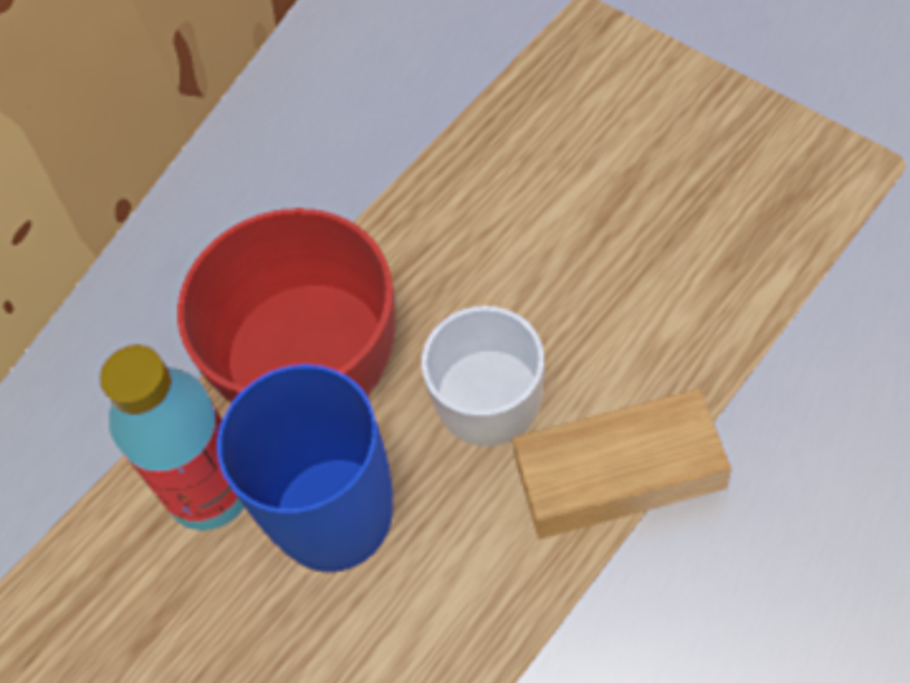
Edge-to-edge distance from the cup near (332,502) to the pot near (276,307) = 0.4 cm
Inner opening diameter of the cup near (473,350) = 6.1 cm
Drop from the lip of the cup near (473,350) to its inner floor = 4.4 cm
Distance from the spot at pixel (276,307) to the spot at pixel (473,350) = 12.4 cm
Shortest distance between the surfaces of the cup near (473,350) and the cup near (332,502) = 3.8 cm
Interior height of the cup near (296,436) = 10.1 cm
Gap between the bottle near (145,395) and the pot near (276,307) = 1.1 cm
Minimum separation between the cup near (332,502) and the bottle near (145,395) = 1.1 cm
